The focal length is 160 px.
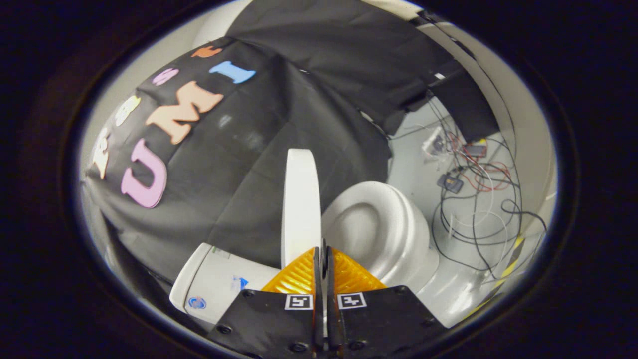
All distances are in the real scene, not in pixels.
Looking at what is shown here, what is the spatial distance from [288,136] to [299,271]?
715mm

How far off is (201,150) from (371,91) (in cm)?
96.3

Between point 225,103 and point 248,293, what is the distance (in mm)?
805

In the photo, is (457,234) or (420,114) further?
(420,114)

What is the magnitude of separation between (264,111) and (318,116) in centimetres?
28.4

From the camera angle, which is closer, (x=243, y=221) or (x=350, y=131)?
(x=243, y=221)

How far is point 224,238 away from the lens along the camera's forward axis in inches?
21.95

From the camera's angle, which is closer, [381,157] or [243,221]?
[243,221]

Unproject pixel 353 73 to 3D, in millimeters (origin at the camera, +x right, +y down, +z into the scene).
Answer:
(178, -745, 713)

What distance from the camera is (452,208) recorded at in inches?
15.68

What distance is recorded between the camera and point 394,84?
0.692m

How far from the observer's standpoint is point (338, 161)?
0.829m

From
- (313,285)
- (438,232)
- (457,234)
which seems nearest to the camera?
(313,285)

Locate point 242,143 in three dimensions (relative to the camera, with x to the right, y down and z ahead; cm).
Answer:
(-33.8, -20.8, 61.3)

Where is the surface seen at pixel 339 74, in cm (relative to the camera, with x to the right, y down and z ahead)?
(9.7, -75.7, 74.6)

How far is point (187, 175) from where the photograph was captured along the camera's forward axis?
1.606ft

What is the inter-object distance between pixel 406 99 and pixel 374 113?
0.809 ft

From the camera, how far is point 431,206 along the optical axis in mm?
483

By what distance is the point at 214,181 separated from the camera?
55.4 centimetres

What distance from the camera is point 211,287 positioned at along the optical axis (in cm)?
23.8

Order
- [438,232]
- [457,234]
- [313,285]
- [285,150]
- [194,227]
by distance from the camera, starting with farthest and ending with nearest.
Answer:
1. [285,150]
2. [194,227]
3. [438,232]
4. [457,234]
5. [313,285]

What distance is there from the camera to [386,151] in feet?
3.266

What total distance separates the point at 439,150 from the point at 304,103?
706 millimetres
